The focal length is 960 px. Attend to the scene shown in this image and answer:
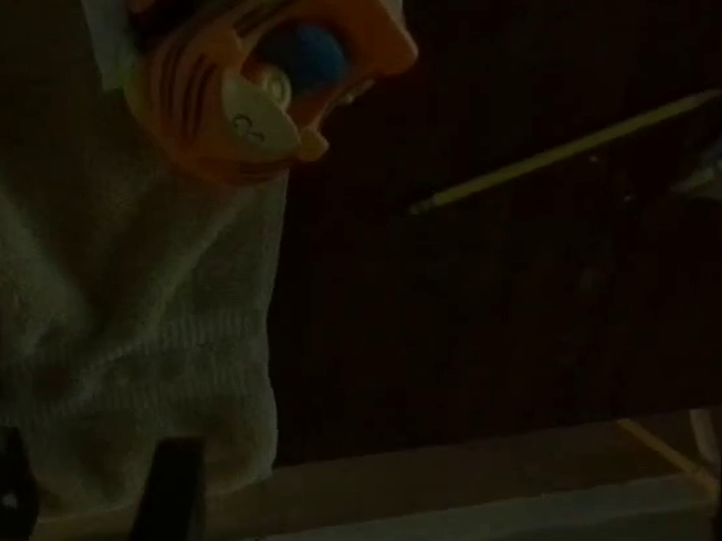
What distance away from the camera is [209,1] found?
38.7 centimetres

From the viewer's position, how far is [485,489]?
79.92 inches

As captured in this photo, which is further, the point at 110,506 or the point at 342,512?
the point at 342,512

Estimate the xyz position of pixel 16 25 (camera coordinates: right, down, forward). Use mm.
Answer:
(-141, -100, 391)

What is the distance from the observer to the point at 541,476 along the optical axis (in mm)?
2039

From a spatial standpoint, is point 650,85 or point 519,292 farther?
point 519,292

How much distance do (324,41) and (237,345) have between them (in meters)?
0.21

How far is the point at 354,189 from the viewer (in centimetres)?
50.2

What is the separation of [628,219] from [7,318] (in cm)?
34.4

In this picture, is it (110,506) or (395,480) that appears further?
(395,480)

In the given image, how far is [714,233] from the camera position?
1.929 feet

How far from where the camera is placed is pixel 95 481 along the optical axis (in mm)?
567

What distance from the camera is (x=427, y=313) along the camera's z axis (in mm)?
576

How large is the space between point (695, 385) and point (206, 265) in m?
0.38

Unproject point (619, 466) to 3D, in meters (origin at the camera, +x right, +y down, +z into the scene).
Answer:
(0.550, 0.423, 2.081)

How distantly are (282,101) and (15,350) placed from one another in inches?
8.09

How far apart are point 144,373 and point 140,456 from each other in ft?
0.21

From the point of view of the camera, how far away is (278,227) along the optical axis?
496 millimetres

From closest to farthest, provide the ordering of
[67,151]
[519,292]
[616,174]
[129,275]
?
[67,151], [129,275], [616,174], [519,292]

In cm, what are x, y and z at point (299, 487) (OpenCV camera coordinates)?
(-12.3, 43.3, 188.3)

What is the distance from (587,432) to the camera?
1.98m

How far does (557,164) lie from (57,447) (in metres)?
0.32

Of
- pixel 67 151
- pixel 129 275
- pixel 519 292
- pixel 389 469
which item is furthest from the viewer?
pixel 389 469
